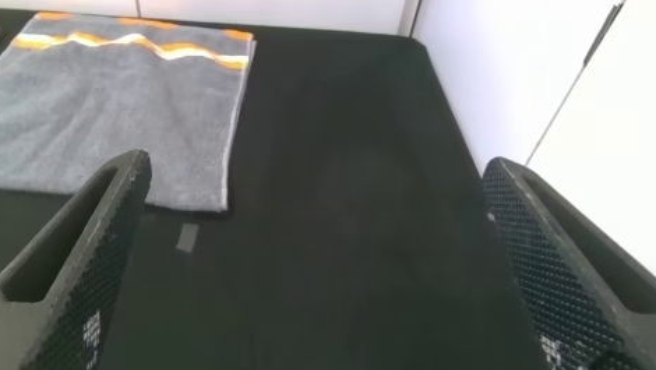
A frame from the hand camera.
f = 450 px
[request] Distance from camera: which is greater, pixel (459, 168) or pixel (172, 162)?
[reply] pixel (459, 168)
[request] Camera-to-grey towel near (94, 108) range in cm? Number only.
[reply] 48.3
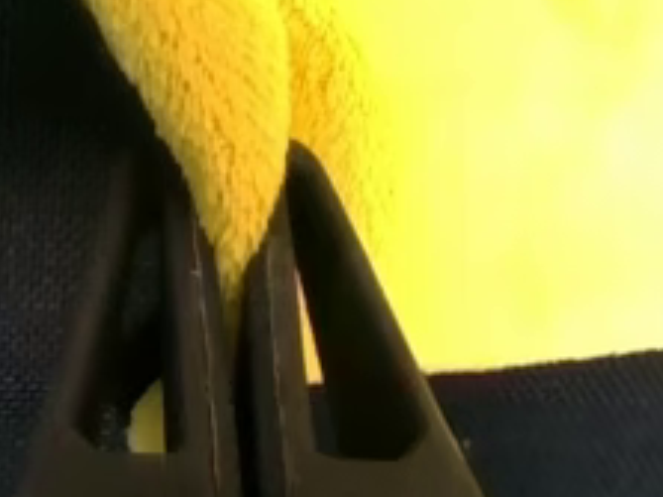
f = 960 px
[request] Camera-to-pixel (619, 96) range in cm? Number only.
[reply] 17.6
